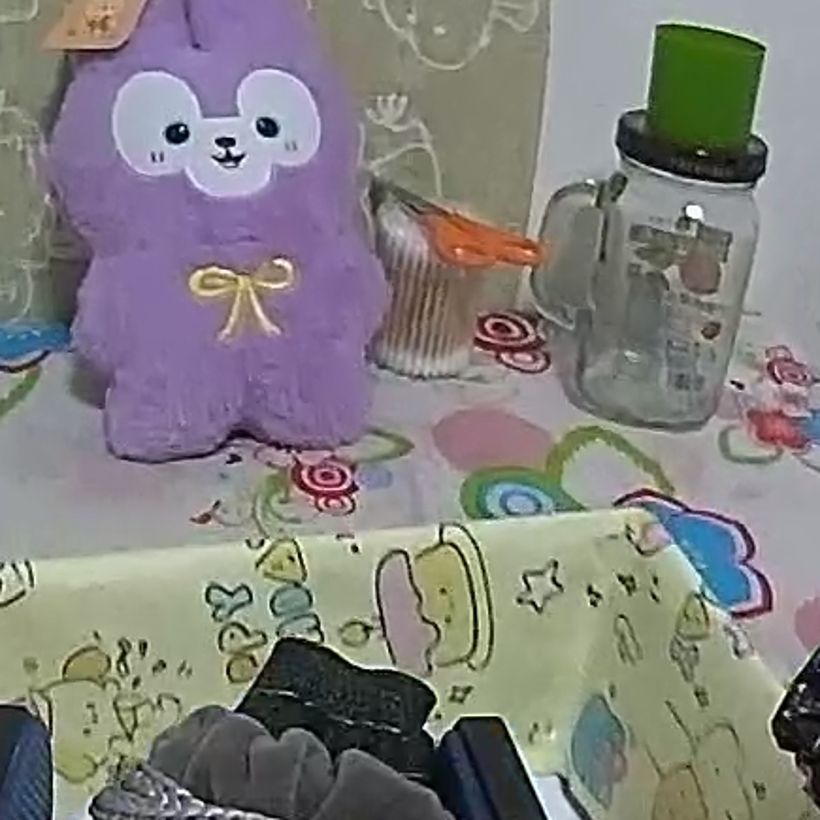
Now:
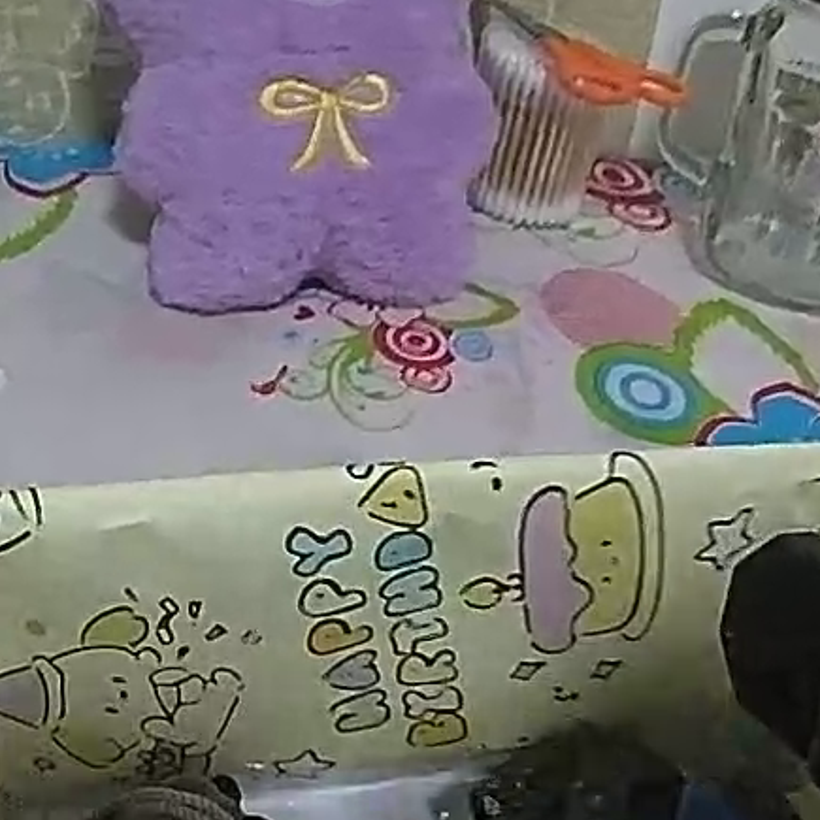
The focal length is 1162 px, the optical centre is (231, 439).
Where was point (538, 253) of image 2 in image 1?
[431, 398]
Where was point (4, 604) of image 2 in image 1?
[7, 645]
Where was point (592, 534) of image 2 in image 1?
[432, 585]
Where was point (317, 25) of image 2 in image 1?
[232, 219]
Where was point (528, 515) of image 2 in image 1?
[381, 571]
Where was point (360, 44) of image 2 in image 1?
[269, 234]
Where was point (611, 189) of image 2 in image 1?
[498, 340]
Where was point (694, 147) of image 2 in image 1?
[562, 298]
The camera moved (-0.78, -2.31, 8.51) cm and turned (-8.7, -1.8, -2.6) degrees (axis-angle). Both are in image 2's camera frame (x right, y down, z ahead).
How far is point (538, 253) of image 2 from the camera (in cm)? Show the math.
Match in image 1: (431, 398)
Lens distortion: too large to triangulate
Depth ≈ 45.2 cm
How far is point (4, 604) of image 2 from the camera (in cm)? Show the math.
Match in image 1: (7, 645)
Lens distortion: small
With the camera's turn undone = (7, 645) rotated by (8.7, 1.8, 2.6) degrees = (43, 457)
Disparity in y = 457 - 604 = -147 px
Pixels from centre = 457 - 439 = 18 px
Depth = (focal length × move down - pixels from centre × move ahead) / disparity = (1162 × (-2.31) - 18 × 8.51) / (-147) = (-2684.22 - 153.18) / (-147) = -2837.4 / (-147) = 19.3 cm
